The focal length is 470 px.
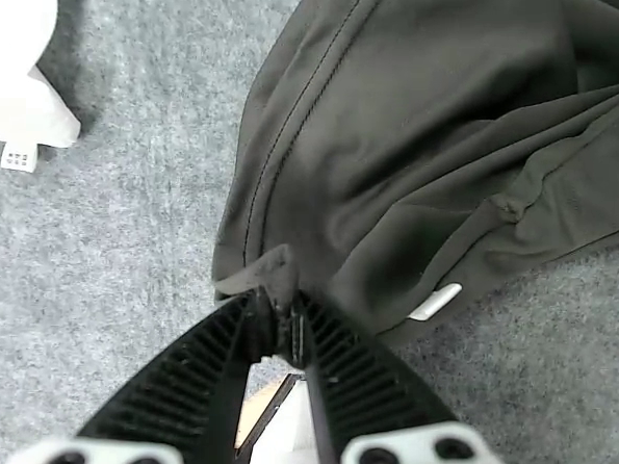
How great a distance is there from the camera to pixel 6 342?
24.1 centimetres

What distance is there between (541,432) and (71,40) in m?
0.284

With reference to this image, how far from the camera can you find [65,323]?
236 millimetres

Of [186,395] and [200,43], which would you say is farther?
[200,43]

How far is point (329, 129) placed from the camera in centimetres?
18.7

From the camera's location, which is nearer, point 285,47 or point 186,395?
point 186,395

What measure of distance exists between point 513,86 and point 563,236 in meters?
0.062

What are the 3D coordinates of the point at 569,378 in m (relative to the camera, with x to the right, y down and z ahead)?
(0.123, 0.069, 0.229)

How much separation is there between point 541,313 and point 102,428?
0.658 ft

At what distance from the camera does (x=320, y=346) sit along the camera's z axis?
0.103m

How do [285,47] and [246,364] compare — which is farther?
[285,47]

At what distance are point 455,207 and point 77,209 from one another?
6.69 inches

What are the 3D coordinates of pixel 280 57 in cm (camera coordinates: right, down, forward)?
(-1.2, -7.2, 19.4)

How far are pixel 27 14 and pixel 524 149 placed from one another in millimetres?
202

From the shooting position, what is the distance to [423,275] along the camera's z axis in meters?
0.188

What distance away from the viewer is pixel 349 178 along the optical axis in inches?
7.51

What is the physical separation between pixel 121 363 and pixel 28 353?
49 millimetres

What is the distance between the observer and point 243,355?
11.2cm

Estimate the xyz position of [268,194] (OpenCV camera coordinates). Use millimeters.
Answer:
(-17, -15, 191)

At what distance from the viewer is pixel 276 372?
229mm

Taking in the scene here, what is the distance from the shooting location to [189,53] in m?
0.201
